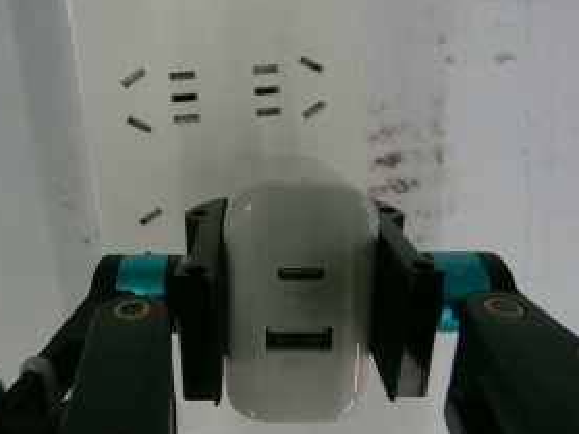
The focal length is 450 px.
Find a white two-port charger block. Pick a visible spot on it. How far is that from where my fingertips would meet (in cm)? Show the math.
Where the fingertips would meet: at (277, 235), depth ≈ 11.2 cm
White two-port charger block: at (301, 217), depth ≈ 8.6 cm
Ahead = object depth - fingertip depth = 8.6 - 11.2 = -2.6 cm
Right of the fingertips ≈ 0.2 cm
Down from the fingertips ≈ -0.5 cm
Straight-line distance = √(ahead² + right² + down²) = √((-2.6)² + 0.2² + (-0.5)²) = 2.7 cm
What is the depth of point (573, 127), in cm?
18.5
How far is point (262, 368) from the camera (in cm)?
9.3
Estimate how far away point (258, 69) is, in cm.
13.7
